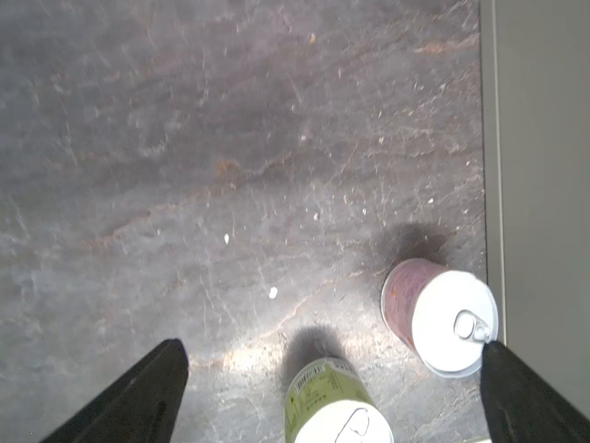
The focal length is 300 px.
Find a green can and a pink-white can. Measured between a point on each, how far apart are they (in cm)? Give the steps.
Green can: at (331, 412), depth ≈ 22.1 cm
Pink-white can: at (442, 319), depth ≈ 22.6 cm
Offset in the image plane ≈ 10.5 cm
Depth offset = 22.6 - 22.1 = 0.5 cm
Total distance = √(offset in the image plane² + depth offset²) = √(10.5² + 0.5²) = 10.5 cm
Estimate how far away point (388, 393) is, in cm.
30.0
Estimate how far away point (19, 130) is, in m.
0.296
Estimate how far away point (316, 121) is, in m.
0.333
